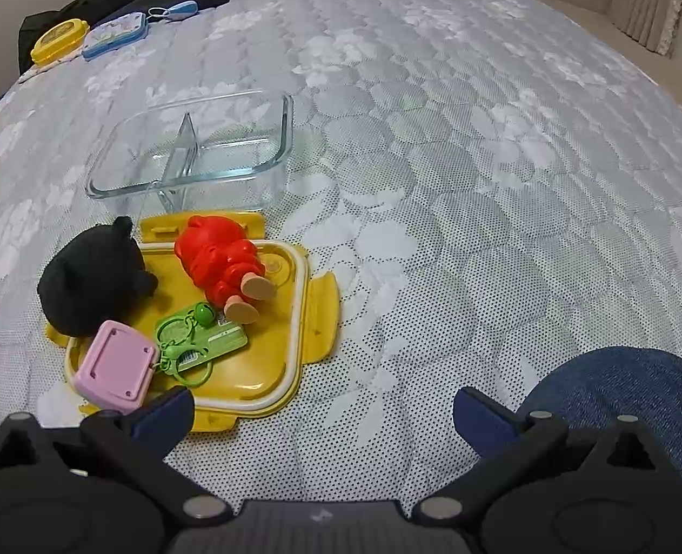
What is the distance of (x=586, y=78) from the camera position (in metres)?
0.51

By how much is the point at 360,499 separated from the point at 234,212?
0.24m

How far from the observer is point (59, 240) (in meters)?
0.34

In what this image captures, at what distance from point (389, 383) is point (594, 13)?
6.182 ft

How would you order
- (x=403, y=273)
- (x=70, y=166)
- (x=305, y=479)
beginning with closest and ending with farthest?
(x=305, y=479) → (x=403, y=273) → (x=70, y=166)

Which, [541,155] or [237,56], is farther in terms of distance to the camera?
[237,56]

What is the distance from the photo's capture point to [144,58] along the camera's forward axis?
1.984ft

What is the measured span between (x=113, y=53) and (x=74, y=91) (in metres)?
0.15

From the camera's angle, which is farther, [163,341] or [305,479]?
[163,341]

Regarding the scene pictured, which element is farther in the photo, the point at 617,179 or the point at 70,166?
the point at 70,166

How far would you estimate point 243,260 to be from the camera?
0.25 meters

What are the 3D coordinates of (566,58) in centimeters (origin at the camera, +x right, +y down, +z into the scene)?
(40.5, -39.3, 55.8)

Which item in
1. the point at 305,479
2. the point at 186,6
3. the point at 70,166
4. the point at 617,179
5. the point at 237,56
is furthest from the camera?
the point at 186,6

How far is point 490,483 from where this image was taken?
62mm

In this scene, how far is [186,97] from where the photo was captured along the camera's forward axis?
489mm

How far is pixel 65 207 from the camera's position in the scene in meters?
0.37

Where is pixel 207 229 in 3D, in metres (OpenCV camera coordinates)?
(-0.092, -0.034, 0.268)

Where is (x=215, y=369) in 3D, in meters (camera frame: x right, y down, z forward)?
(-0.083, 0.062, 0.255)

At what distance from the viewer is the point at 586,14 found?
1154 mm

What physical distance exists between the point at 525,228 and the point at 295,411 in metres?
0.25

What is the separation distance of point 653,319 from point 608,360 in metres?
0.17

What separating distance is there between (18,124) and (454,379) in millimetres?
803

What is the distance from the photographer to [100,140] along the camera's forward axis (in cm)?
44.4
